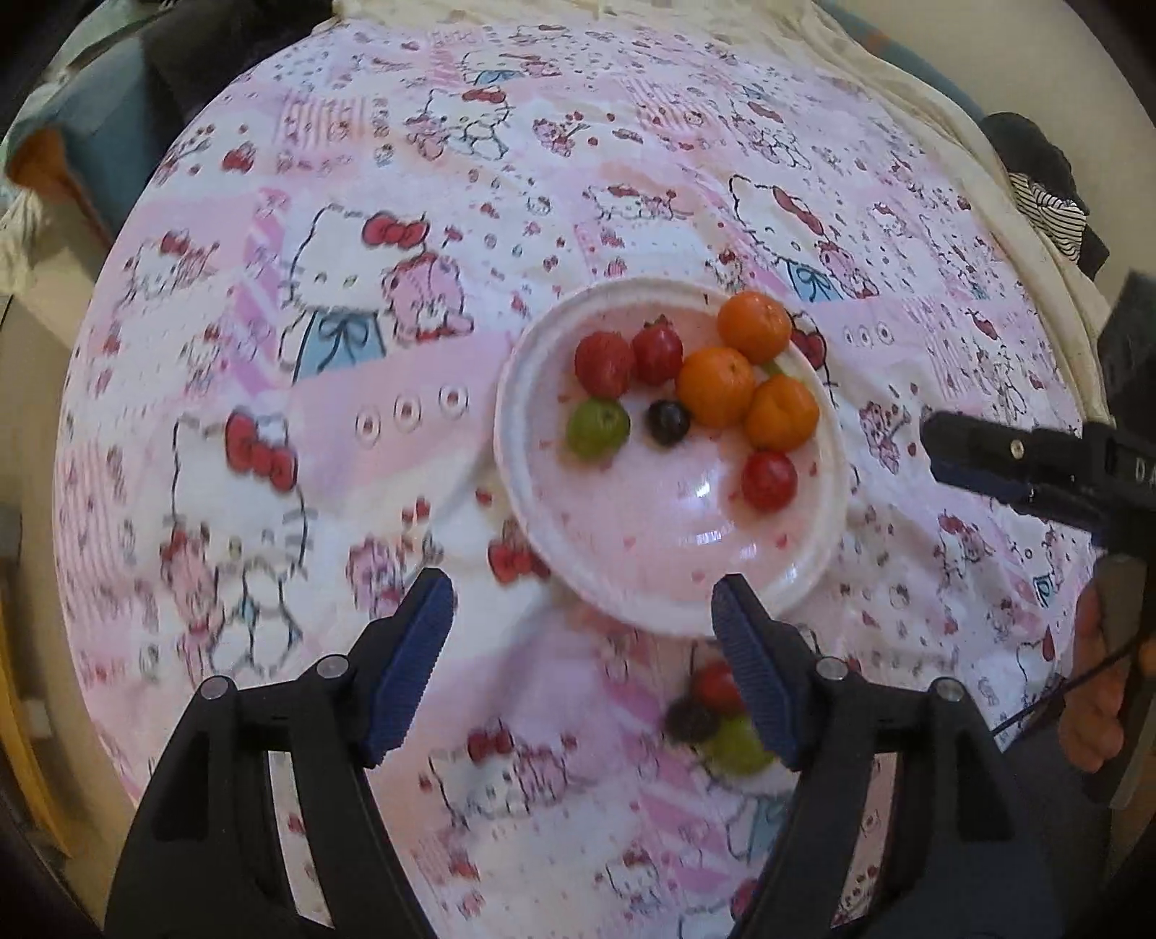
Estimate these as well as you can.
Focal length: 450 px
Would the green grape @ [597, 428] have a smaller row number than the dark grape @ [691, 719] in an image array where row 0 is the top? yes
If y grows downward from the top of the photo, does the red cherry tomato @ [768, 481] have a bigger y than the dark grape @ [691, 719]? no
